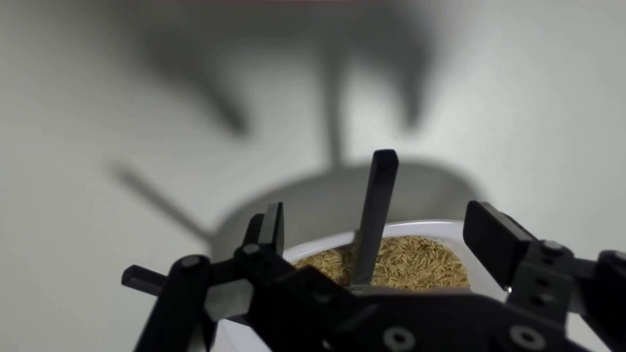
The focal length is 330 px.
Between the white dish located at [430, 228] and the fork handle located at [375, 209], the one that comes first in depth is the fork handle.
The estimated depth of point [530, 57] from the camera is 16.9 cm.
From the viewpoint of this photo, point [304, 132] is 18.9 cm away.
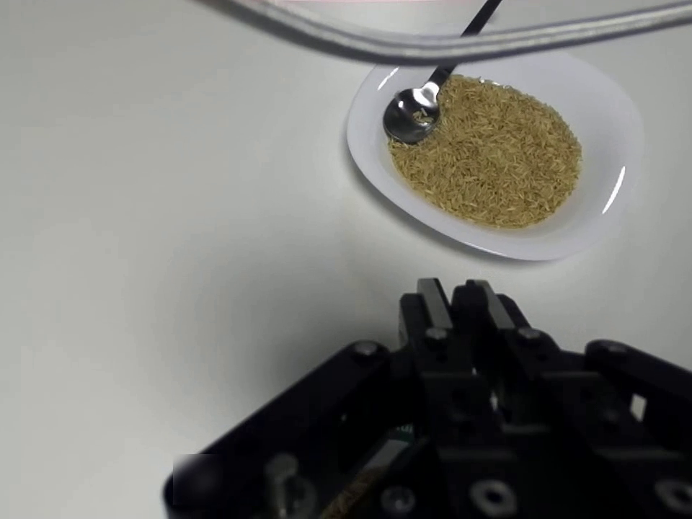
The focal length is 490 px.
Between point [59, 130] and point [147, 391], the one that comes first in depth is point [147, 391].
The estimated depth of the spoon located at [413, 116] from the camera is 39.2 cm.
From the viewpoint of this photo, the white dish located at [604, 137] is 38.4 cm away.
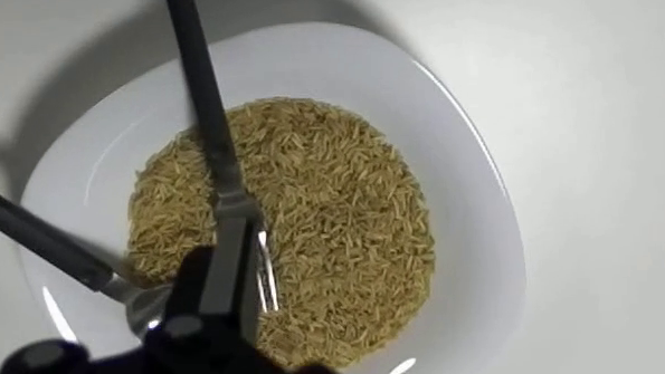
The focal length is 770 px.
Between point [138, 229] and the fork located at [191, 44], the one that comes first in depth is the fork located at [191, 44].
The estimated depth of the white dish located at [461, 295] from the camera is 37.5 cm.
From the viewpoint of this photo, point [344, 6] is 33.5 cm away.
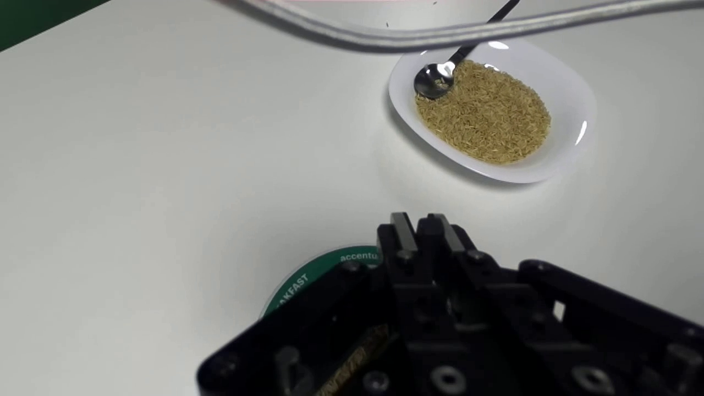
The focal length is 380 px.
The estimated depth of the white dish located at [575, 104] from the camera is 42.0 cm.
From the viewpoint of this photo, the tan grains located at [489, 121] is 41.3 cm away.
